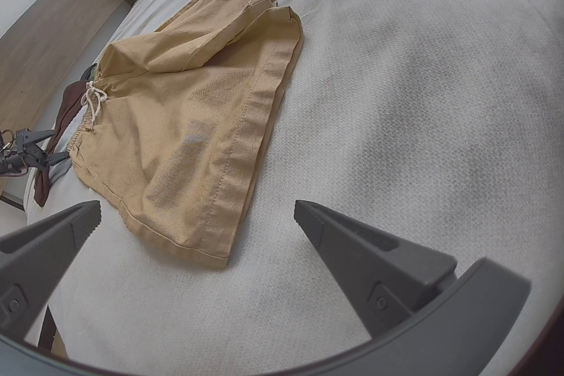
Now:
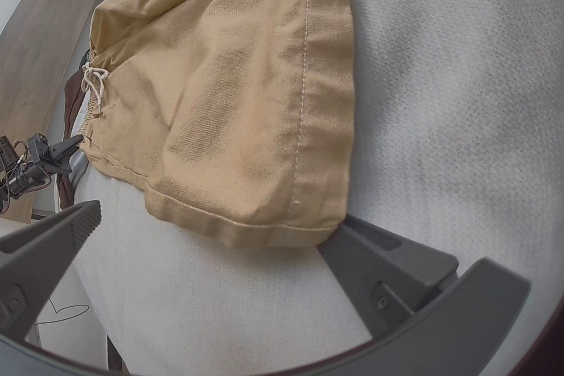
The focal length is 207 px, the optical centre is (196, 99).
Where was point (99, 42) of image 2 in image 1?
[106, 69]
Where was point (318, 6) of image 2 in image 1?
[243, 134]
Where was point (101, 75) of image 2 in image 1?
[100, 97]
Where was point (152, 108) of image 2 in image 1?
[135, 146]
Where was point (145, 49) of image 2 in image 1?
[141, 93]
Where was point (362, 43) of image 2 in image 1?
[262, 160]
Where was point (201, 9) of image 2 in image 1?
[186, 87]
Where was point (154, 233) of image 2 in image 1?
[114, 238]
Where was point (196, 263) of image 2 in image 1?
[138, 263]
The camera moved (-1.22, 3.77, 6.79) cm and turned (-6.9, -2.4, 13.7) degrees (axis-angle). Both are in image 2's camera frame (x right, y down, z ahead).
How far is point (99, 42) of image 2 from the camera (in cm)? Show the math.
Same point in image 1: (106, 69)
Lens distortion: too large to triangulate
Depth ≈ 36.9 cm
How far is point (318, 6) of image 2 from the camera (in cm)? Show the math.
Same point in image 1: (243, 134)
Lens distortion: too large to triangulate
Depth ≈ 8.0 cm
